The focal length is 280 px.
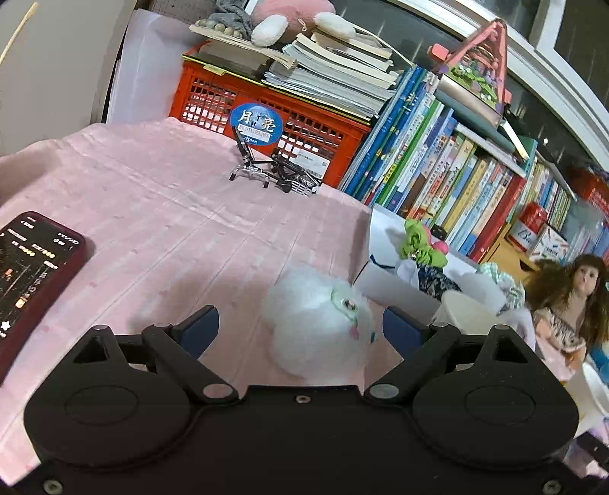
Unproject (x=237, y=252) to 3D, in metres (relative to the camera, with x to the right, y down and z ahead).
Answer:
(-0.058, 0.011, 0.248)

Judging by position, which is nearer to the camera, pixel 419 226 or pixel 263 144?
pixel 419 226

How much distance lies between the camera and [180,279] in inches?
7.55

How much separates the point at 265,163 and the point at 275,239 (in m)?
0.22

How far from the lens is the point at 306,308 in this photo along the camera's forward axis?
168 mm

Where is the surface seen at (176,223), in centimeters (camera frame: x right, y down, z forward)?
(-11.7, -1.5, 24.4)

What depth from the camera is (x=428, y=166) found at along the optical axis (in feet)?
1.70

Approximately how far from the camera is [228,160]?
0.44m

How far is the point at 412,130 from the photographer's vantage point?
0.47 meters

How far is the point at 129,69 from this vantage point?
13.19 inches

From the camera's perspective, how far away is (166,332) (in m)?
0.09

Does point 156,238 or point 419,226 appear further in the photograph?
point 419,226

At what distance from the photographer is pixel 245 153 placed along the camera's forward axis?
40.8cm

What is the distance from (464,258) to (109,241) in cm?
52.3

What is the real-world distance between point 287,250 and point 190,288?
11.6cm

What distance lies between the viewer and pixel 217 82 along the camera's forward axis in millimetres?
458

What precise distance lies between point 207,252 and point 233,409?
192 millimetres

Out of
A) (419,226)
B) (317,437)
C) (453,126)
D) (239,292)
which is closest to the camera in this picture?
(317,437)

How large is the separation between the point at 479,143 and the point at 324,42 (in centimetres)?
36.0

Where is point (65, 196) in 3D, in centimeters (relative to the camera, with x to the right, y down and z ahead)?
(-22.3, -4.0, 19.4)

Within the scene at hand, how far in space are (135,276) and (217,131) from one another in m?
0.41

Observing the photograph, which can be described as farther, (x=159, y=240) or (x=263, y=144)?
(x=263, y=144)

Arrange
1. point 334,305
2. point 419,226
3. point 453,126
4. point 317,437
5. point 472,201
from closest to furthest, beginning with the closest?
point 317,437, point 334,305, point 419,226, point 453,126, point 472,201
